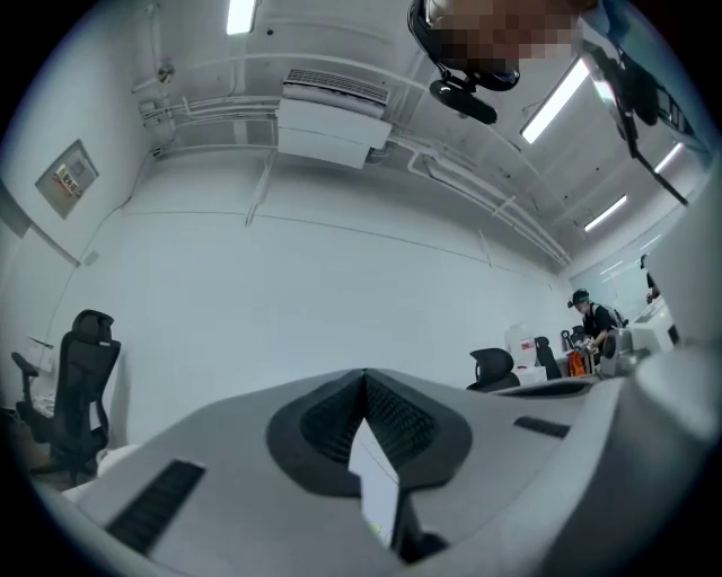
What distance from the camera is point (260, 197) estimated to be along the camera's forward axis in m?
1.166

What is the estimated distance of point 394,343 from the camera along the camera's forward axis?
3.451ft

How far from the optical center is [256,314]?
0.875m

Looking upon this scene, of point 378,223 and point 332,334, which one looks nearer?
point 332,334

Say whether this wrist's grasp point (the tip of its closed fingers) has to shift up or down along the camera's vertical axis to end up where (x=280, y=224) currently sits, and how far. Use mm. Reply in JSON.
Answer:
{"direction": "up", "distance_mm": 517}

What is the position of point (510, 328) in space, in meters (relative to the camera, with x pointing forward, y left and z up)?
(1.454, -1.564, -0.431)

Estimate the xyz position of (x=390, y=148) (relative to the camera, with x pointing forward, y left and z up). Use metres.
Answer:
(1.395, -0.273, 1.392)

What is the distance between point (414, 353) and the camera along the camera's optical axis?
1066mm

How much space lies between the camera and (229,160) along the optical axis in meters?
1.219

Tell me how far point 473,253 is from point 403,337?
132.6 cm

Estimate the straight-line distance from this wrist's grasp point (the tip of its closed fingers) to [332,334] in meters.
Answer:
0.903

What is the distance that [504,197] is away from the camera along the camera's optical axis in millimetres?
1507

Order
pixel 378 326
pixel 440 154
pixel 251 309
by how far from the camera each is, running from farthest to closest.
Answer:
pixel 440 154, pixel 378 326, pixel 251 309

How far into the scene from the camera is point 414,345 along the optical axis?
1085 millimetres

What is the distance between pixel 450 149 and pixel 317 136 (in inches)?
57.87

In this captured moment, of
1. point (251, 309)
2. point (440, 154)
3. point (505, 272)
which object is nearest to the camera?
point (251, 309)

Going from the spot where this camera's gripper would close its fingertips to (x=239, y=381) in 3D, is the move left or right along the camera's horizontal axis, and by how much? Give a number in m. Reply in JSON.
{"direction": "left", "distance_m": 0.660}

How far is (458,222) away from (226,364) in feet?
8.105

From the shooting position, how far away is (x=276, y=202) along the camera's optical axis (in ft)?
3.908

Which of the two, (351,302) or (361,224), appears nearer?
(351,302)

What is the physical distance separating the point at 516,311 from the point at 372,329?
1.814 metres

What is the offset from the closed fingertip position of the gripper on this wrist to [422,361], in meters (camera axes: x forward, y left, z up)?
(0.950, -0.390, -0.440)

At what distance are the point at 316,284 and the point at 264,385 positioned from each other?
657 millimetres

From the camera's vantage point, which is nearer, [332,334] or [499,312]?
[332,334]

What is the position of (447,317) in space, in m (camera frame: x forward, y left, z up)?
(1.250, -0.660, -0.230)

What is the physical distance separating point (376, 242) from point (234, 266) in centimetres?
102.3

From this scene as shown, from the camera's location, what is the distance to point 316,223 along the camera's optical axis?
121.6cm
